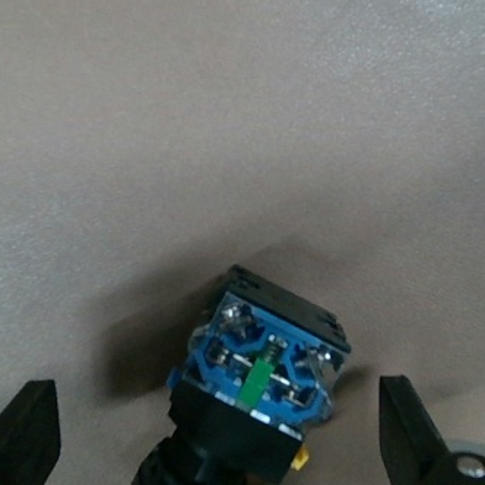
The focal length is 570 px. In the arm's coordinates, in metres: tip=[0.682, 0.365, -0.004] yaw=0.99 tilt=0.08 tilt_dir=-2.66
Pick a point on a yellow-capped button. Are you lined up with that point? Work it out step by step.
Yellow-capped button: pixel (249, 395)
Going straight down, the gripper lands at: (218, 389)
Gap right in the picture ~ 0.011 m
Gap up in the picture ~ 0.011 m
Picture right, in the arm's axes = (cos(yaw), sin(yaw)) = (cos(0.99), sin(0.99)) = (0.549, 0.836)
Picture up, in the arm's axes = (-sin(yaw), cos(yaw)) = (-0.836, 0.549)
Move = gap right * picture right + gap up * picture up = 0.011 * (0.549, 0.836) + 0.011 * (-0.836, 0.549) = (-0.003, 0.015) m
Goal = tip + move = (0.682, 0.365) + (-0.003, 0.015) = (0.679, 0.380) m
Distance to move = sqrt((-0.003)**2 + 0.015**2) = 0.015 m
Lined up (within 0.02 m)? 0.015 < 0.02, so yes
